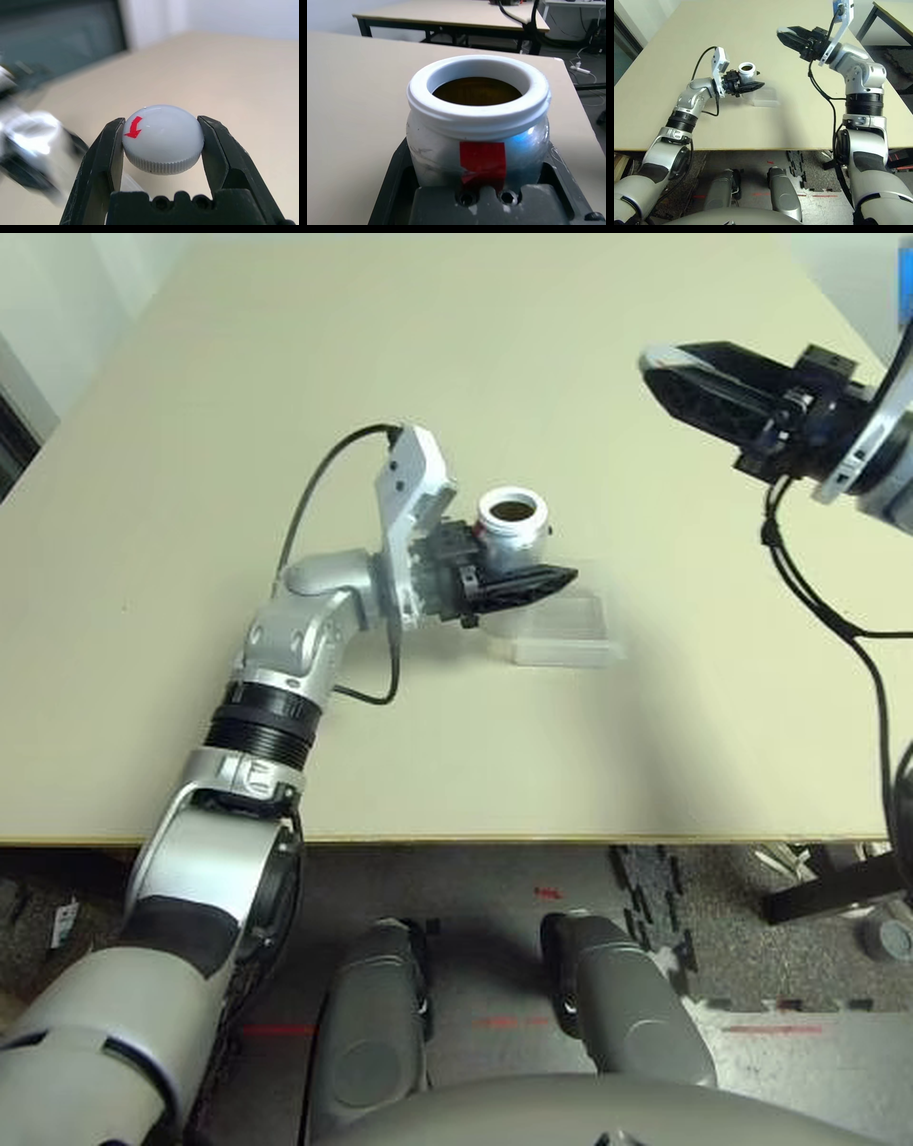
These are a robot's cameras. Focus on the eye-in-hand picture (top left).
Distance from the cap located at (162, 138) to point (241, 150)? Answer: roughly 40 mm
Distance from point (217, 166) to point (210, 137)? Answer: roughly 18 mm
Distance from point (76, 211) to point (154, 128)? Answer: roughly 59 mm
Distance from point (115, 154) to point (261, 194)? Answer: roughly 64 mm
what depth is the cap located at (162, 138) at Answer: roughly 104 mm
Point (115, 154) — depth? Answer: roughly 91 mm
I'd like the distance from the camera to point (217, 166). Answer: roughly 90 mm
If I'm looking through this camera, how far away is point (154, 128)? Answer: roughly 109 mm
